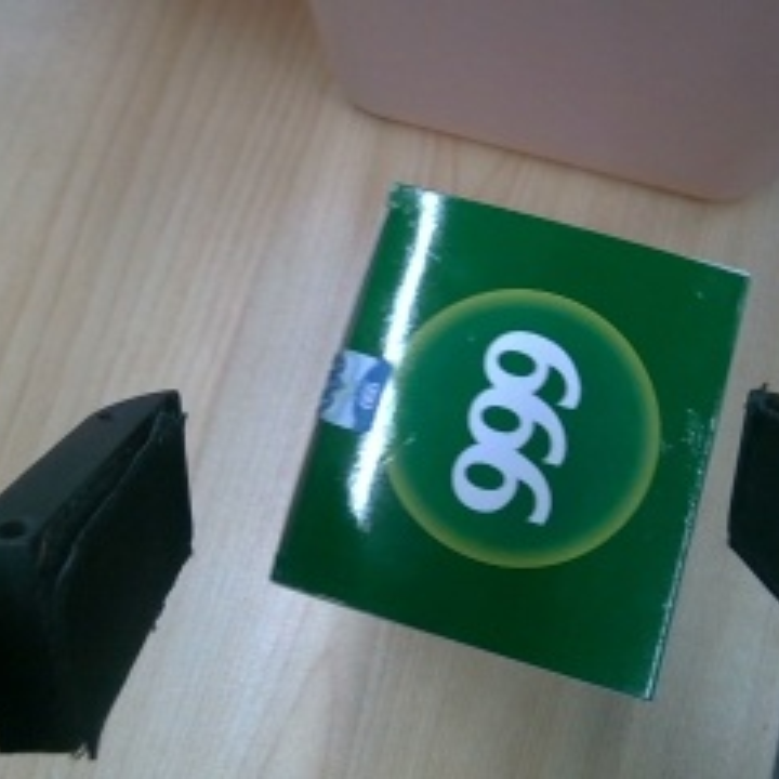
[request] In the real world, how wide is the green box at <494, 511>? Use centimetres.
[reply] I'd put it at 7.3 centimetres.
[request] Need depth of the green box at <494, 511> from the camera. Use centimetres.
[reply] That's 13.3 centimetres.
